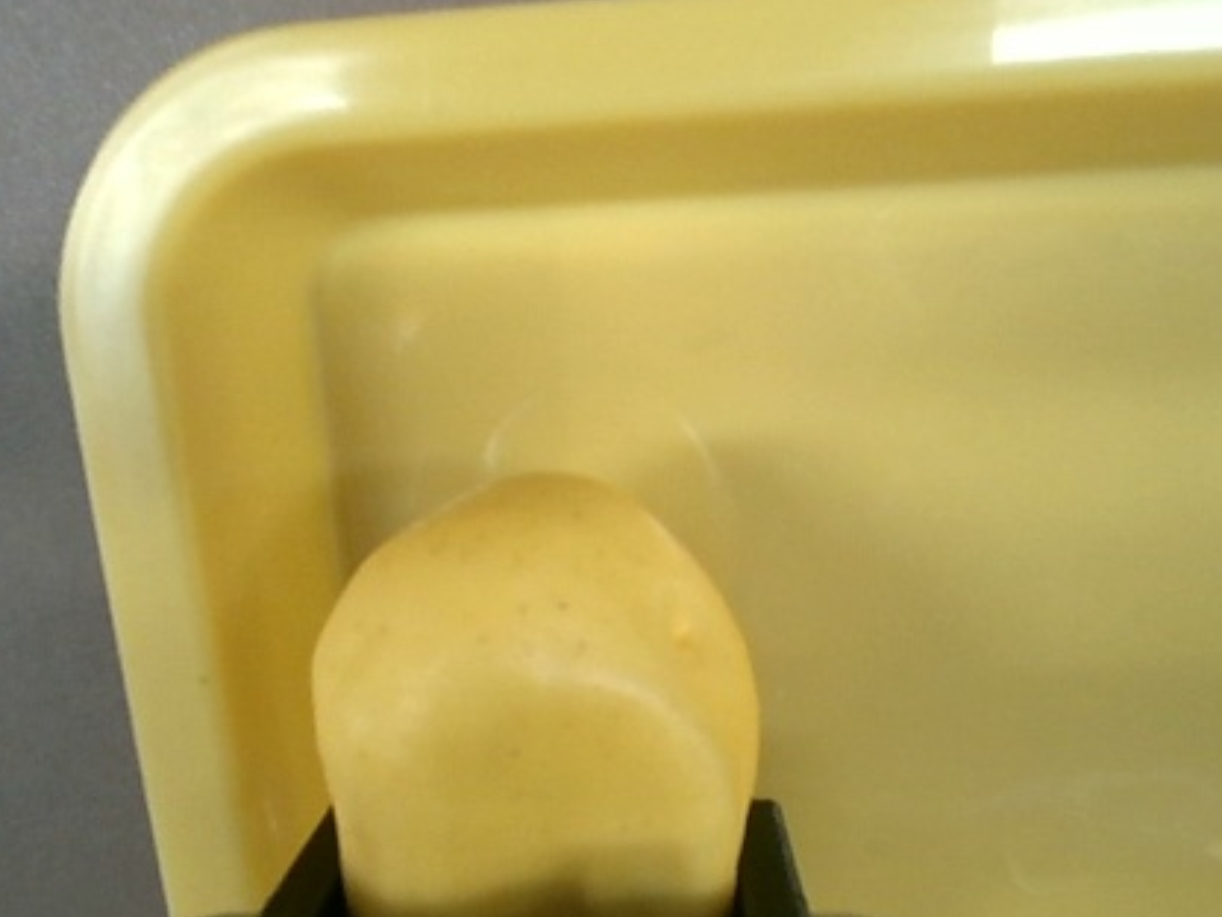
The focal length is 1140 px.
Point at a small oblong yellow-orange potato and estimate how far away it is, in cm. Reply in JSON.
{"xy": [536, 789], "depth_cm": 12.7}
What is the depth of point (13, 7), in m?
0.180
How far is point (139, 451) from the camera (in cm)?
17.0
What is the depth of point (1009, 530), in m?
0.185
